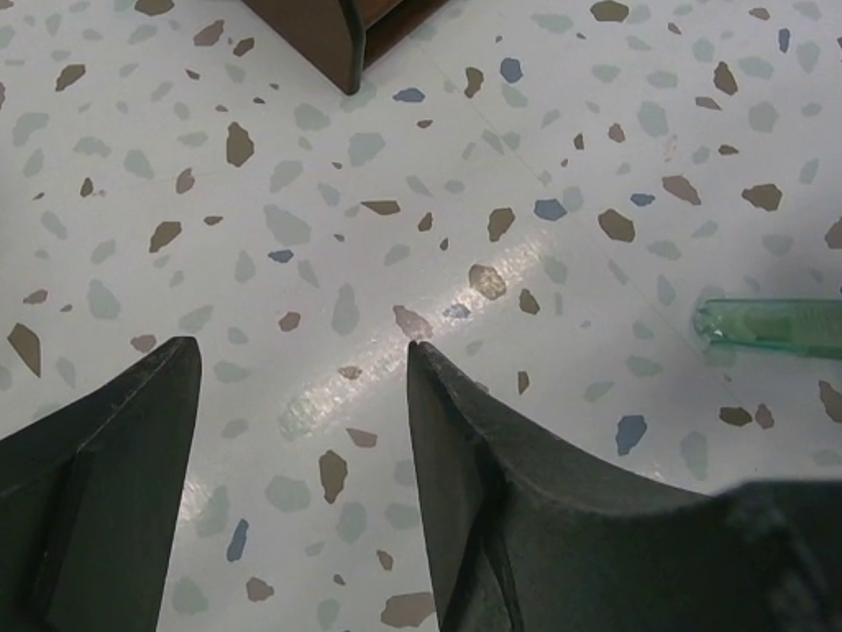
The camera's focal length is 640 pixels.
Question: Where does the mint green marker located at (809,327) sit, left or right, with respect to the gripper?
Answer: right

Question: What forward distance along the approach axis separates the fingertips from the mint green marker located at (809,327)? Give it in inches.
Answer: 3.2

